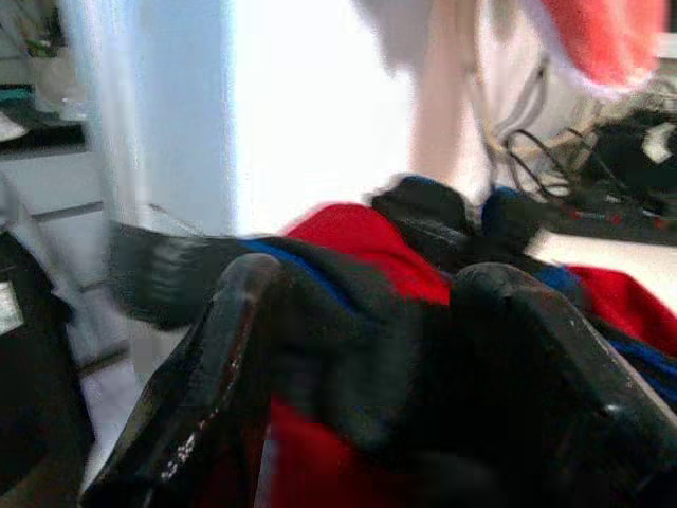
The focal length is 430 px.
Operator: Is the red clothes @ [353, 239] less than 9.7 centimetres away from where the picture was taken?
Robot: Nope
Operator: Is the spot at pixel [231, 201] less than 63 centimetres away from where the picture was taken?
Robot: Yep
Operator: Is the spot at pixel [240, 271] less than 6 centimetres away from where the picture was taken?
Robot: Nope
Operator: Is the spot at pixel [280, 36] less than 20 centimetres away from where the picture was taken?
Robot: Nope
